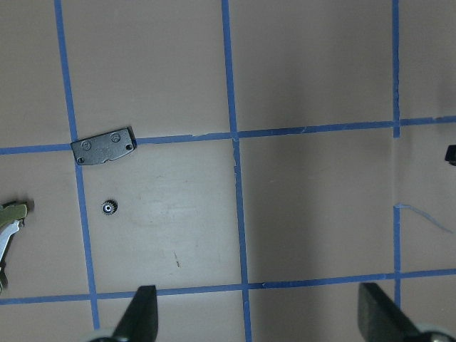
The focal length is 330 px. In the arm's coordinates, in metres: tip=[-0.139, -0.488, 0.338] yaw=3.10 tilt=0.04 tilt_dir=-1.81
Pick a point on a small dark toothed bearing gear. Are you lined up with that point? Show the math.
Small dark toothed bearing gear: at (110, 206)
Going straight down, the gripper lands at: (238, 193)
Gap right in the image ≈ -0.194 m
Gap up in the image ≈ -0.015 m
Image right, in the arm's axes = (cos(yaw), sin(yaw)) = (cos(3.10), sin(3.10)) = (-0.999, 0.042)
Image up, in the arm's axes = (-sin(yaw), cos(yaw)) = (-0.042, -0.999)
Move = gap right · image right + gap up · image up = -0.194 · (-0.999, 0.042) + (-0.015) · (-0.042, -0.999) = (0.194, 0.007) m
New position = tip + move = (-0.139, -0.488) + (0.194, 0.007) = (0.055, -0.481) m
Length of the move = √(0.194² + 0.007²) = 0.194 m
Lined up (within 0.02 m)? 0.194 ≥ 0.02, so no
